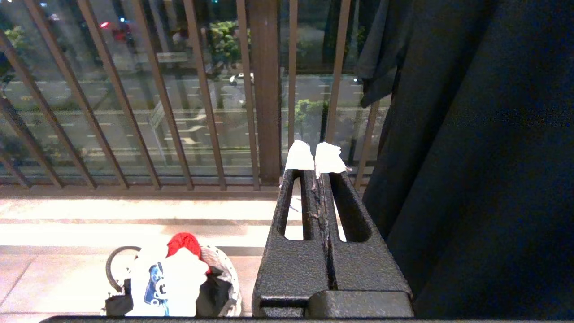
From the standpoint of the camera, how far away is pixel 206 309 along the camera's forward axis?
710 millimetres
